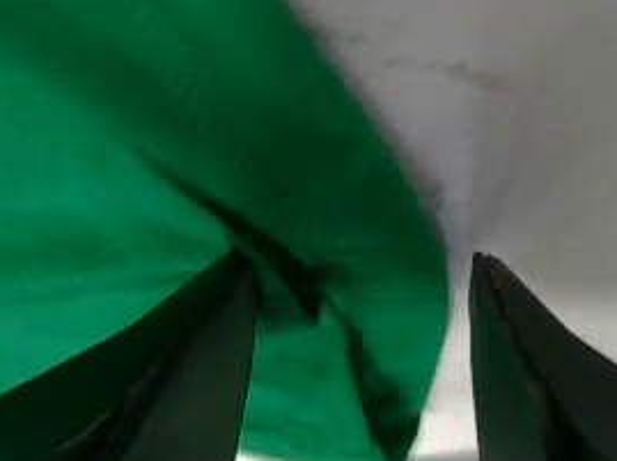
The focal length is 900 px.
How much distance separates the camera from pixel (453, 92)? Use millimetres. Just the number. 122
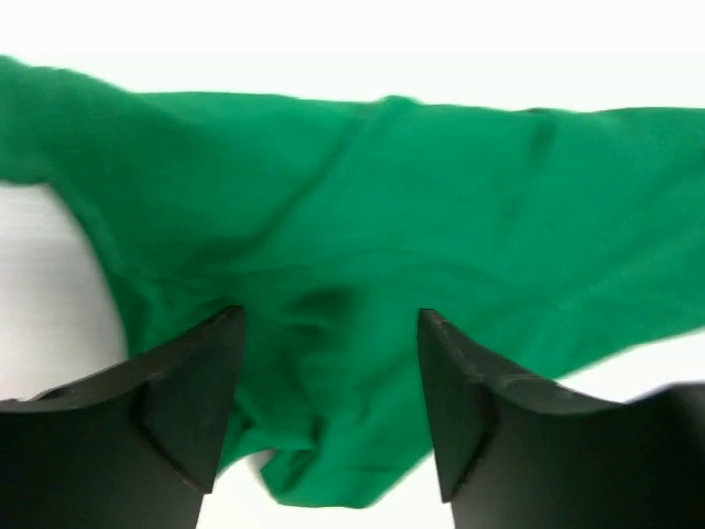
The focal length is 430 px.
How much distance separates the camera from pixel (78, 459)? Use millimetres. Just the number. 60
